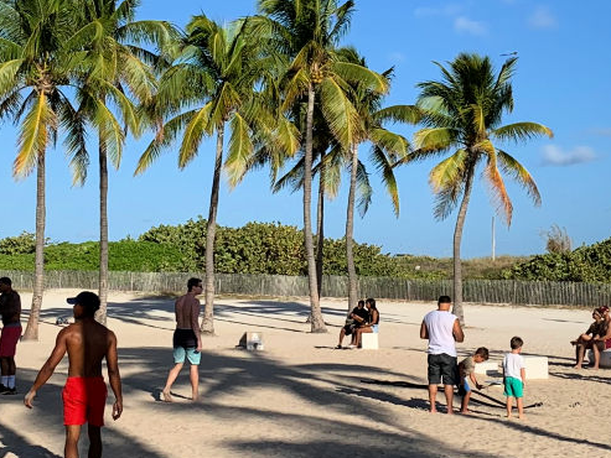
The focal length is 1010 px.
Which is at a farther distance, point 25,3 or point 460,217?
point 460,217

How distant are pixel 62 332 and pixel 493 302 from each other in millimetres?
38846

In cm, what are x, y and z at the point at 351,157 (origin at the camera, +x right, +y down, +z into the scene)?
(132, -205, 2910)

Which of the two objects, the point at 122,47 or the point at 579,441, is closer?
the point at 579,441

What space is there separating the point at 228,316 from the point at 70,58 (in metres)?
15.0

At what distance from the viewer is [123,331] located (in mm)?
28449

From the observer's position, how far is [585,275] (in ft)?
148

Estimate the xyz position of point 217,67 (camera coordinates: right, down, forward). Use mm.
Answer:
(-2226, -4102, 25746)

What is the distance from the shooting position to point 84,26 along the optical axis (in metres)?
22.7

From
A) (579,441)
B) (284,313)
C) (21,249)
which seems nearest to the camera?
(579,441)

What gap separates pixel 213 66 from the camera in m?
25.8

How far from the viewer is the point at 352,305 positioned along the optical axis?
28.9 meters

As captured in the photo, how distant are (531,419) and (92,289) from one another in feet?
149

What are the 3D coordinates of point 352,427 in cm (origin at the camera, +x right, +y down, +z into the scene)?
(52, 220, 1122)

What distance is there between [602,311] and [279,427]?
9.49m

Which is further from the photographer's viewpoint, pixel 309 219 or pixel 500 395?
pixel 309 219

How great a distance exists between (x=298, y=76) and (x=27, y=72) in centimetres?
684

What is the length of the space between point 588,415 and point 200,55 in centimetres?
1638

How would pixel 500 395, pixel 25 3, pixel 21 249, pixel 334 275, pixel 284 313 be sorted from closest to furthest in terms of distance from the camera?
pixel 500 395, pixel 25 3, pixel 284 313, pixel 334 275, pixel 21 249

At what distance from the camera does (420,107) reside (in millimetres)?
30731

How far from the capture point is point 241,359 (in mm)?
19548

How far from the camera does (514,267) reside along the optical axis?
159 feet

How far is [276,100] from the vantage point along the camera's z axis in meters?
27.7
